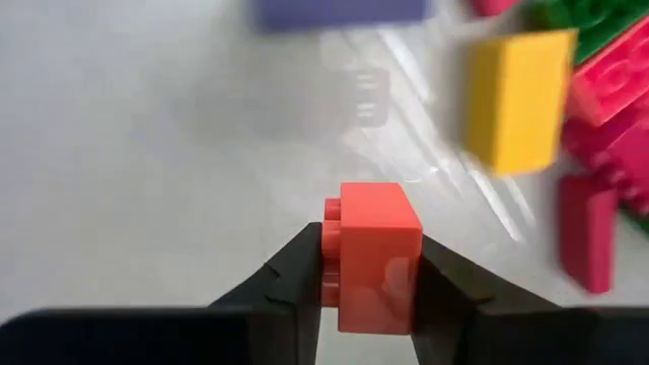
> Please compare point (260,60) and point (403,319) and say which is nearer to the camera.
Should be point (403,319).
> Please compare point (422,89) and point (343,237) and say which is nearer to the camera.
Should be point (343,237).
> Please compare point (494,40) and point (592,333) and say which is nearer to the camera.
Should be point (592,333).
